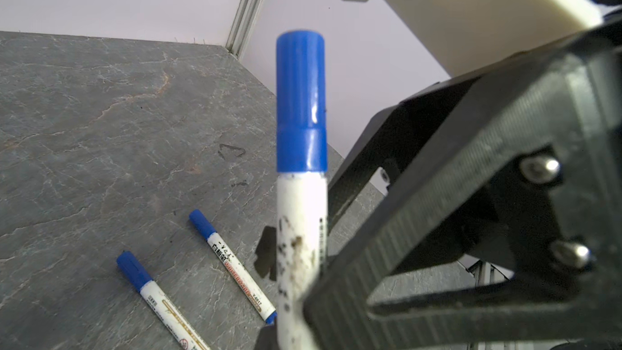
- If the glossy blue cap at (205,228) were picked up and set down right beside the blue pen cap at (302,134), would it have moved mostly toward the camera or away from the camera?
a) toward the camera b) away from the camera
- a
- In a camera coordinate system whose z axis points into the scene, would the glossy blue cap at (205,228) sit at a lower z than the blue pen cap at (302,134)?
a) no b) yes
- a
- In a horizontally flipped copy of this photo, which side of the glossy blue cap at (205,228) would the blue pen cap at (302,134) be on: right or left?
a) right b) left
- b
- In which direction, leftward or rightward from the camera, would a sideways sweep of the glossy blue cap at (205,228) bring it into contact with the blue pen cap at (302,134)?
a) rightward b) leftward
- a
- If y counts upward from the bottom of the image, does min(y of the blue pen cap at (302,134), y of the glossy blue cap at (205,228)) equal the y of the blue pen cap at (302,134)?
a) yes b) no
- b
